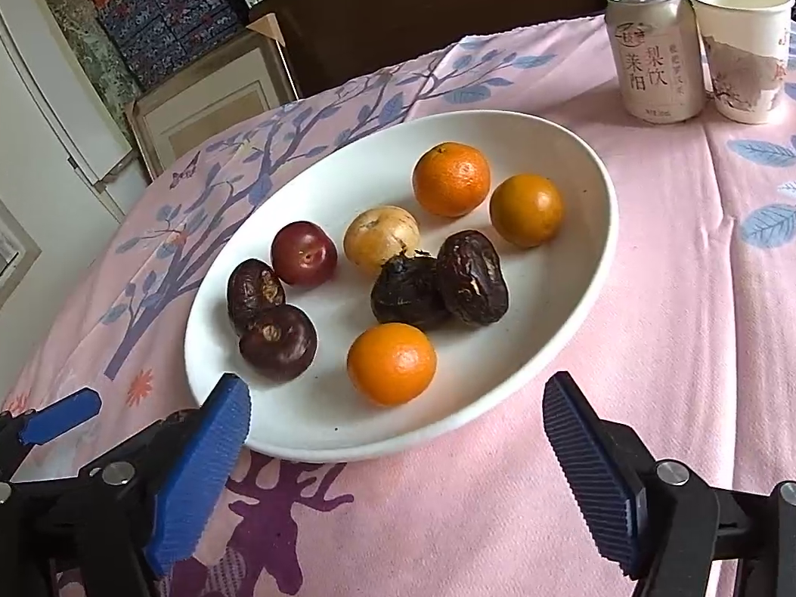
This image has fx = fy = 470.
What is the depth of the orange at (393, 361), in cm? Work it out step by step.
True size ≈ 3.6 cm
Edge pixels: (354, 384), (429, 341)
Size in the image = √((429 - 354)² + (384 - 341)²) = 86 px
Depth = focal length · true size / size in the image = 470 · 3.6 / 86 = 19.7 cm
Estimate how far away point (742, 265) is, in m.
0.173
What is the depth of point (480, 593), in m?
0.132
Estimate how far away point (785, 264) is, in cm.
15.9
